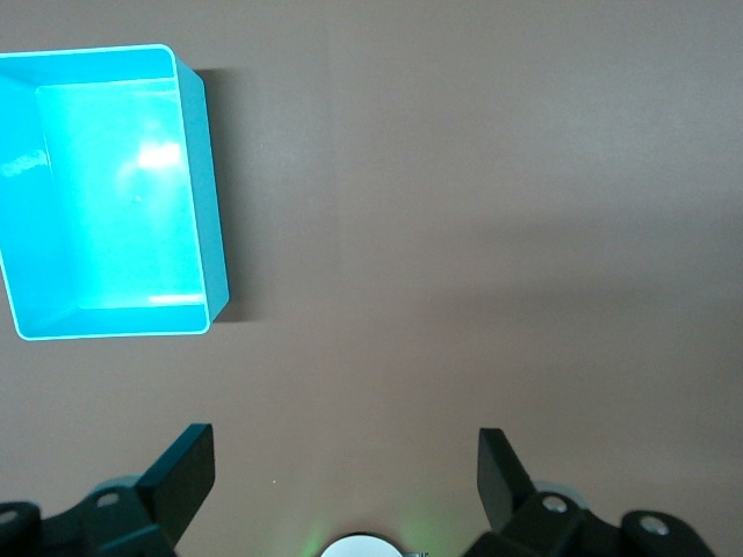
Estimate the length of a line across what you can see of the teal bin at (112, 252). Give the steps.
Actual size ≈ 32.3 cm
Edge pixels: (100, 49), (117, 336)
Size in the image = sqrt((117 - 100)^2 + (336 - 49)^2) = 288 px
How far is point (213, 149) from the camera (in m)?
0.584
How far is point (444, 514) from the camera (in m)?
0.702
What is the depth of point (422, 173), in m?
0.586
